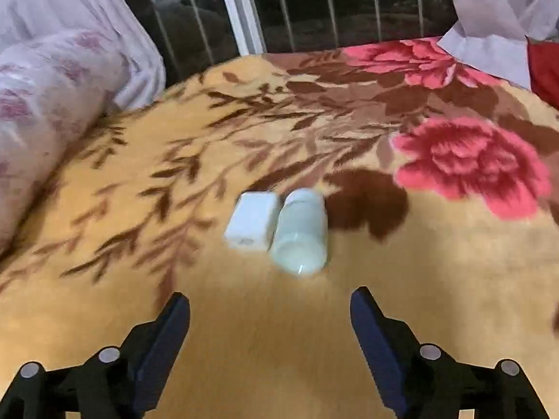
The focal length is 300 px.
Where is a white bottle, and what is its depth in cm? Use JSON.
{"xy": [300, 245], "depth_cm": 21.5}
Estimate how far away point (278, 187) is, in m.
0.304
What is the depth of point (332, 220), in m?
0.265
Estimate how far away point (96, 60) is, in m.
0.492
